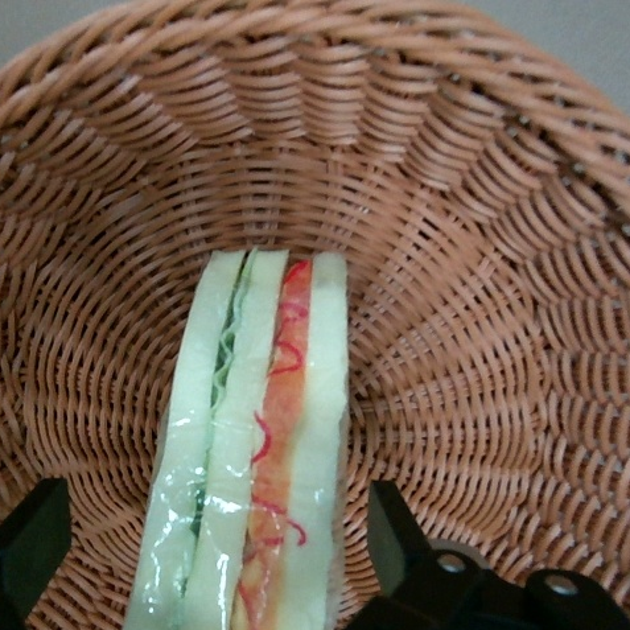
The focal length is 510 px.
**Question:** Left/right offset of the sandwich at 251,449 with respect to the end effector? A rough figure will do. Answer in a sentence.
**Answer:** The arm's lateral step to align the jaws with the sandwich at 251,449 is 1cm to the right.

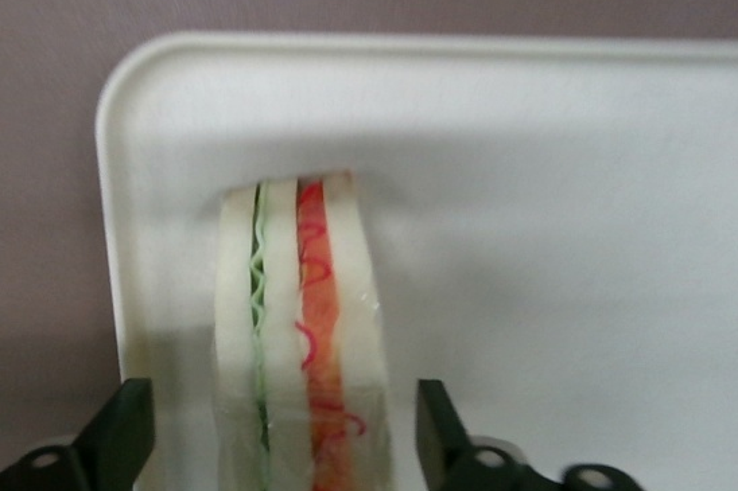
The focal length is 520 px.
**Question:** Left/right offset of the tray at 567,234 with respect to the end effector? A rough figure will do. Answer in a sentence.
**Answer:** The arm's lateral step to align the jaws with the tray at 567,234 is 11cm to the right.

